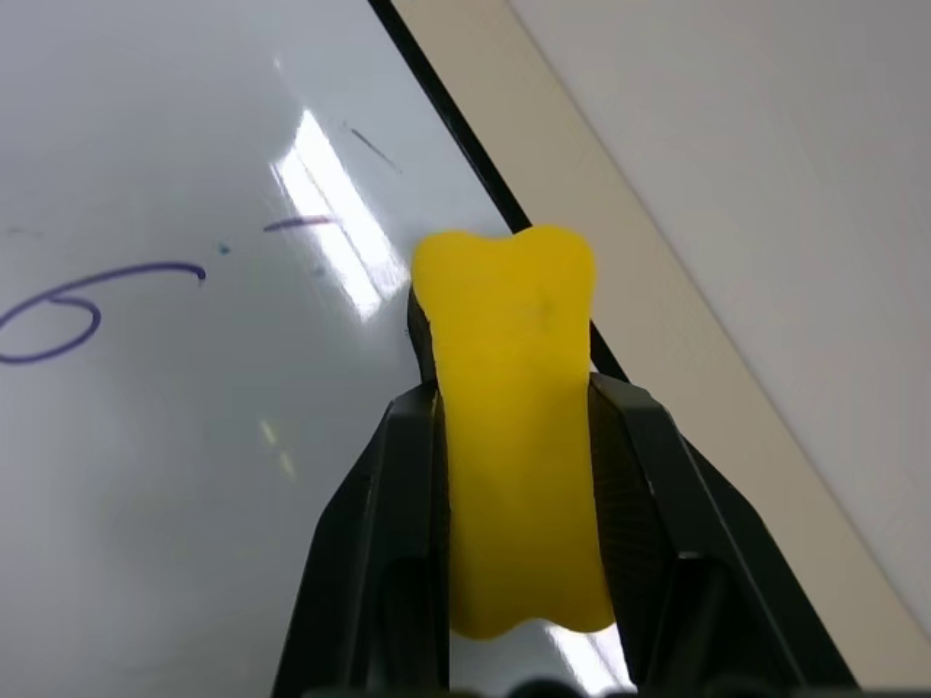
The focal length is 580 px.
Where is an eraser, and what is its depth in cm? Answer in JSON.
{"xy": [506, 313], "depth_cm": 9.7}
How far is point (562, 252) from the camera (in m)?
0.102
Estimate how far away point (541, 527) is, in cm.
8.7
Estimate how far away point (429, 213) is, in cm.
12.8
